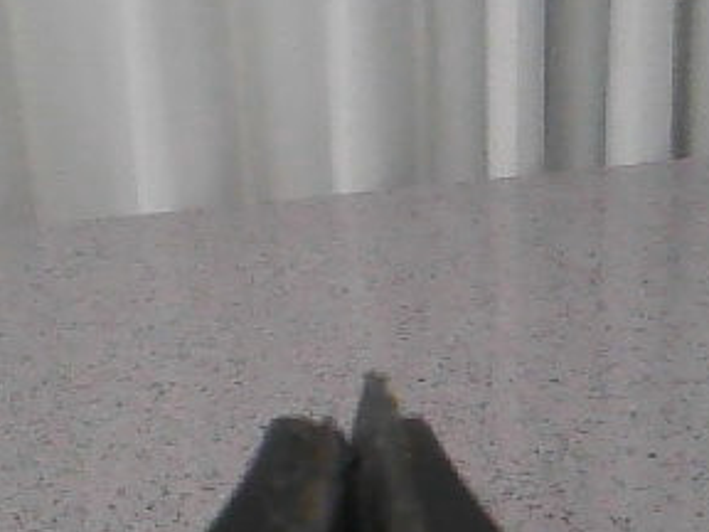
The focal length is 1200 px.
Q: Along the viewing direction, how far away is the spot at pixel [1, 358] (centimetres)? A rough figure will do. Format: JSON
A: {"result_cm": 61}
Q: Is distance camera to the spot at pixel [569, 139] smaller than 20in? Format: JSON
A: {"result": false}
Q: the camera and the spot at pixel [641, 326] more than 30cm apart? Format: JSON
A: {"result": true}
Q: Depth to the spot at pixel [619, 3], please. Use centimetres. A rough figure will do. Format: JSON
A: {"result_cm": 81}
